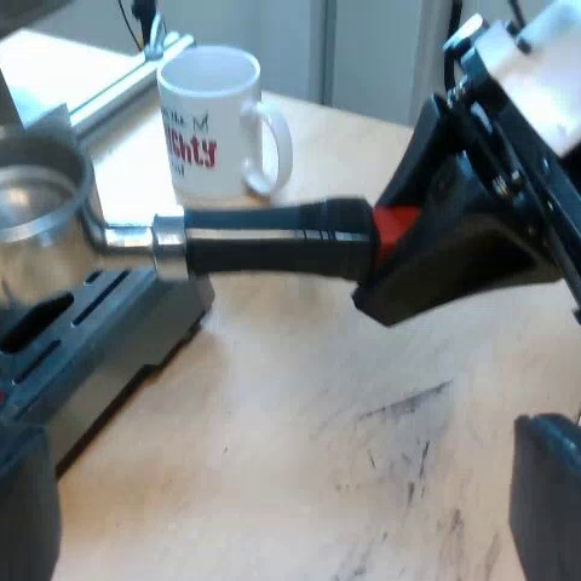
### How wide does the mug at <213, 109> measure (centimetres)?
9.6 cm

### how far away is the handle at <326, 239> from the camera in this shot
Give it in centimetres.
26.7 cm

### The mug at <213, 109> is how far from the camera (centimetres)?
55.2 cm

